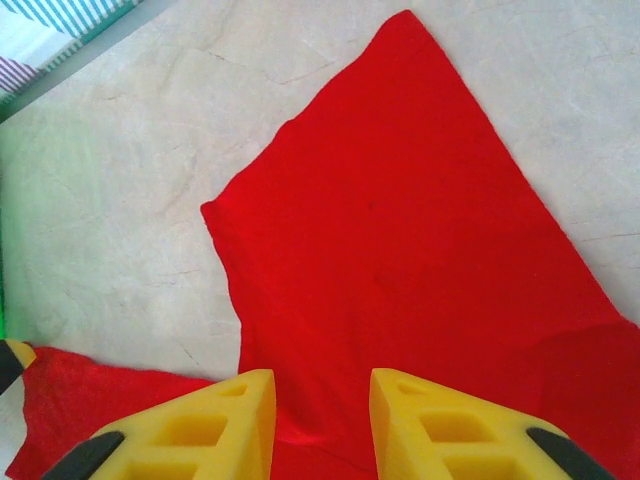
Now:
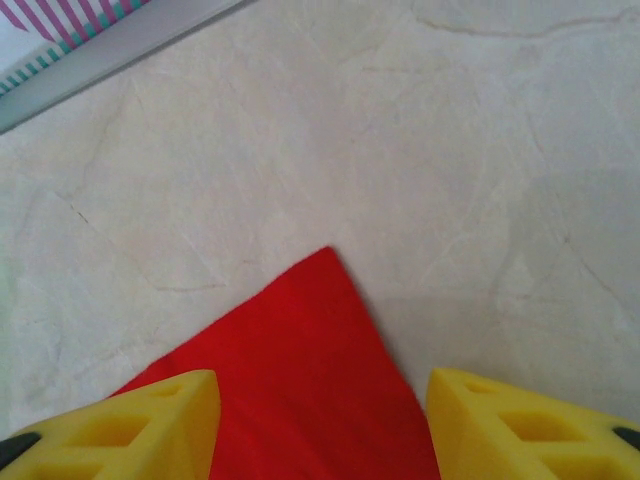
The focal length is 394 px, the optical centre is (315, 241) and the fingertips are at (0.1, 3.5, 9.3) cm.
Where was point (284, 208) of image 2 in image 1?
out of view
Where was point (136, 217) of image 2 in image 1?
[265, 41]
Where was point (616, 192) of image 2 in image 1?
out of view
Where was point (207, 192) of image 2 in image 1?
[322, 5]
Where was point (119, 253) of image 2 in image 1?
[250, 71]
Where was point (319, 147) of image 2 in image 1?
out of view
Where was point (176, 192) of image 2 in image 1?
[297, 14]
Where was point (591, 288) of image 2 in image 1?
out of view
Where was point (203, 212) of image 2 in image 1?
[319, 20]
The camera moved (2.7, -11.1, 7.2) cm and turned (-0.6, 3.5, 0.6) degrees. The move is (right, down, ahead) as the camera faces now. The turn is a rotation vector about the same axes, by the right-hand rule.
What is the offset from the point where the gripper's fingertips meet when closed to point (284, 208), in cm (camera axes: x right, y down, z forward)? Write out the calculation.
Match in image 1: out of view, so can't triangulate
Depth ≈ 12.0 cm
Right of the camera = (x − centre x) × depth / focal length = (284 − 315) × 12.0 / 394 = -0.9 cm
Down from the camera = (y − centre y) × depth / focal length = (208 − 241) × 12.0 / 394 = -1.0 cm
From the fingertips = (right, down, depth) − fingertips = (-0.9, -1.0, 12.0) − (0.1, 3.5, 9.3) = (-1.0, -4.5, 2.7) cm
Between the fingers? no
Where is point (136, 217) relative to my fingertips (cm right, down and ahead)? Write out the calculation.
Match in image 1: (265, 41)
Lens distortion: small
Without the rotation = (265, 41) rotated by (0.6, -3.5, -0.6) degrees = (238, 34)
Shift in y = 34 − 217 = -183 px
Pixels from centre = 34 − 241 = -207 px
Depth = (focal length × move down − pixels from centre × move ahead) / shift = (394 × (-11.1) − (-207) × 7.2) / (-183) = (-4373.4 − (-1490.4)) / (-183) = -2883 / (-183) = 15.8 cm
Right of the camera = (x − centre x) × depth / focal length = (136 − 315) × 15.8 / 394 = -7.2 cm
Down from the camera = (y − centre y) × depth / focal length = (217 − 241) × 15.8 / 394 = -1.0 cm
From the fingertips = (right, down, depth) − fingertips = (-7.2, -1.0, 15.8) − (0.1, 3.5, 9.3) = (-7.3, -4.5, 6.5) cm
Between the fingers? no
